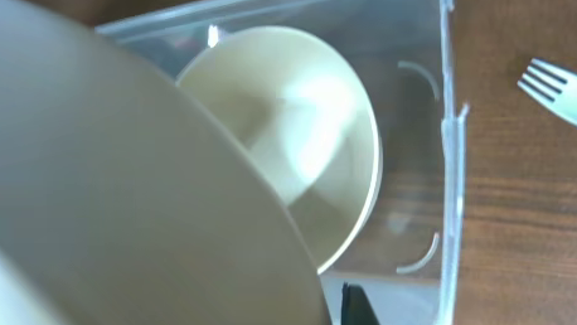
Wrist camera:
1. Which is nearer to us in this shot, the spot at pixel column 533, row 221 or the spot at pixel column 164, row 33? Answer in a sentence.
Measured from the camera, the closer of the spot at pixel column 533, row 221 and the spot at pixel column 164, row 33 is the spot at pixel column 533, row 221.
2. What's the distance from my viewpoint to the spot at pixel column 229, row 78? Roughly is fine. Answer in a sentence.
In this image, the depth of the spot at pixel column 229, row 78 is roughly 305 mm.
3. Please give distance of the spot at pixel column 402, row 110 from the spot at pixel column 504, row 79. Roughly is fine. Answer in a sentence.
The actual distance between the spot at pixel column 402, row 110 and the spot at pixel column 504, row 79 is close to 68 mm.
4. So how far away from us is the spot at pixel column 402, row 110 in this picture? Roughly is fine. Answer in a sentence.
Looking through the camera, the spot at pixel column 402, row 110 is about 286 mm away.
5. Estimate how far from the lens the spot at pixel column 504, row 79 is. Roughly is fine. Answer in a sentence.
The range from the camera to the spot at pixel column 504, row 79 is 253 mm.
6. Is the spot at pixel column 481, row 79 less than 370 mm from the camera?
Yes
7. Estimate the camera's range to the spot at pixel column 387, row 77. Roughly is fine. Answer in a sentence.
The z-distance from the camera to the spot at pixel column 387, row 77 is 293 mm.
8. Find the distance between the spot at pixel column 164, row 33 and the spot at pixel column 387, row 77. Roughly is fine. Answer in a sentence.
The spot at pixel column 164, row 33 and the spot at pixel column 387, row 77 are 159 mm apart.
